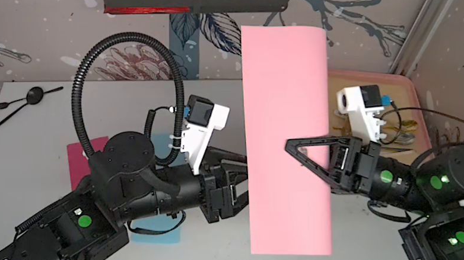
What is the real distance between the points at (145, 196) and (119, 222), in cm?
4.3
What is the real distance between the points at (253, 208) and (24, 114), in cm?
83.4
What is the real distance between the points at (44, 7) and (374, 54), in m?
0.921
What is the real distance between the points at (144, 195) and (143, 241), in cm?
45.9
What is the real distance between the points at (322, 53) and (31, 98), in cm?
84.3
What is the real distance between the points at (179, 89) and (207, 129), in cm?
6.2
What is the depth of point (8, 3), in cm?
109.7
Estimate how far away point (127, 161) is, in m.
0.464
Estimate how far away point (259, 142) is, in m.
0.551
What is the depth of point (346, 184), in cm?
52.6
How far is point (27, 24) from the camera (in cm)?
111.9
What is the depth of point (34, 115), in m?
1.175
